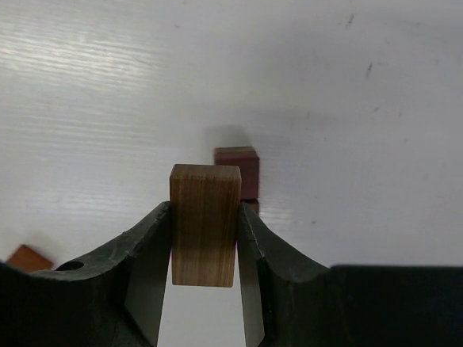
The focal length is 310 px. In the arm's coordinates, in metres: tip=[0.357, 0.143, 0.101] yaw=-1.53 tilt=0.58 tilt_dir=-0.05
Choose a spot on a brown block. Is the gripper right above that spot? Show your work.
Brown block: at (204, 191)
Going straight down, the gripper lands at: (204, 209)
Gap right in the image ≈ 0.001 m
Gap up in the image ≈ 0.013 m
Image right, in the arm's axes = (cos(yaw), sin(yaw)) = (cos(-1.53), sin(-1.53)) = (0.041, -0.999)
Image up, in the arm's axes = (-sin(yaw), cos(yaw)) = (0.999, 0.041)
Move = gap right × image right + gap up × image up = 0.001 × (0.041, -0.999) + 0.013 × (0.999, 0.041) = (0.013, 0.000) m
New position = tip + move = (0.357, 0.143) + (0.013, 0.000) = (0.370, 0.143) m
Distance to move = √(0.013² + 0.000²) = 0.013 m
Lined up (within 0.02 m)? 0.013 < 0.02, so yes
